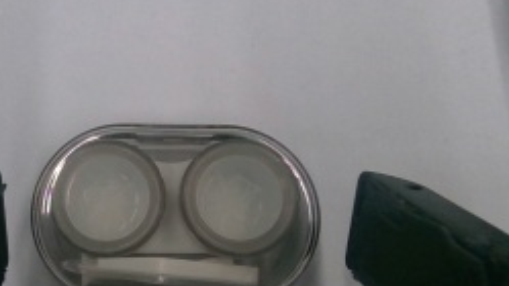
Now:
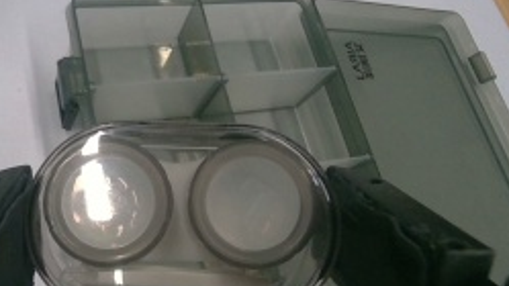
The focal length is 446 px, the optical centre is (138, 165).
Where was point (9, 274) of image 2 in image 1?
on the gripper
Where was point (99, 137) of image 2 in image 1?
moved
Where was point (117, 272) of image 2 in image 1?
moved
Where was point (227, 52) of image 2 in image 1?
out of view
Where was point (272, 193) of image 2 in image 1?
moved
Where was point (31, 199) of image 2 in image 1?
on the gripper
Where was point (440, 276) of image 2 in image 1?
on the gripper
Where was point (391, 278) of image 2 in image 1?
on the gripper
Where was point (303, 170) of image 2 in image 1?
moved
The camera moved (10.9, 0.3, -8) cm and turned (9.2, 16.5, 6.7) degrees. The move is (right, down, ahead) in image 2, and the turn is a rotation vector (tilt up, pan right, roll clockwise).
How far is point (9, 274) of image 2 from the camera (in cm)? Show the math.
Match in image 1: it moves with the camera, so can't triangulate
Depth ≈ 7.7 cm
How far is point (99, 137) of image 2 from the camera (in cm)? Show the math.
Match in image 1: it moved, so can't triangulate
Depth ≈ 8.5 cm
